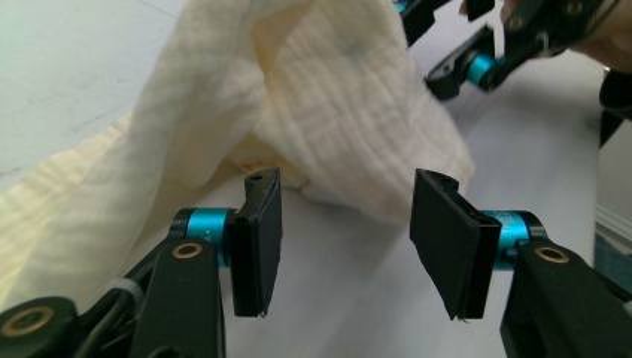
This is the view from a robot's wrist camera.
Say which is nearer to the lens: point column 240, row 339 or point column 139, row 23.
That would be point column 240, row 339.
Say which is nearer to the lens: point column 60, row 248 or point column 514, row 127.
That would be point column 60, row 248.
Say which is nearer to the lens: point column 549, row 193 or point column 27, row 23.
That would be point column 549, row 193.
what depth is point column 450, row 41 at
Around 30.9 centimetres.
